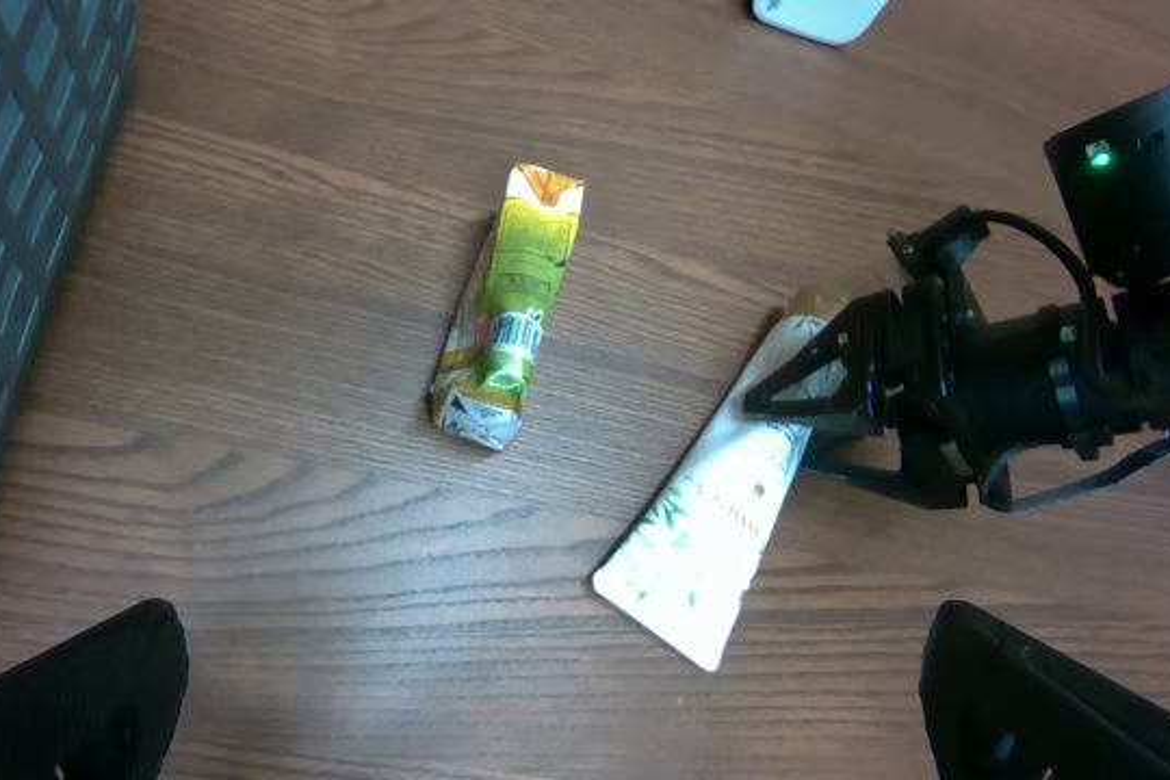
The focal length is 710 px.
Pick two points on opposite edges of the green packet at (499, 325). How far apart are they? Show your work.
Actual size ≈ 13.9 cm
Edge pixels: (466, 439), (545, 170)
Apparent size = √((545 - 466)² + (439 - 170)²) = 280 px
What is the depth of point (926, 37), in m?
0.55
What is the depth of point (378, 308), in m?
0.36
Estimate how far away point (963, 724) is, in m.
0.08
